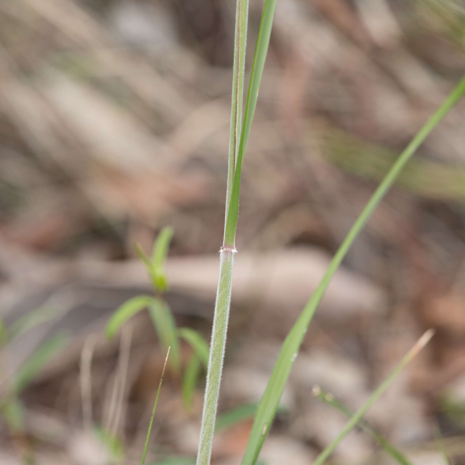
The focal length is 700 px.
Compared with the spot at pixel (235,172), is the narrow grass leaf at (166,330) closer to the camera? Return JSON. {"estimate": false}
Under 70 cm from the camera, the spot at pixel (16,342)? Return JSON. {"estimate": true}
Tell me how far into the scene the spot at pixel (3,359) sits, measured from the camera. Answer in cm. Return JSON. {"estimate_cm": 37.0}
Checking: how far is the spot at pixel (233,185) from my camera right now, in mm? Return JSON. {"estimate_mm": 215}
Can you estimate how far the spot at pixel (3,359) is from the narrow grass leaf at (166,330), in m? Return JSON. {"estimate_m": 0.131}
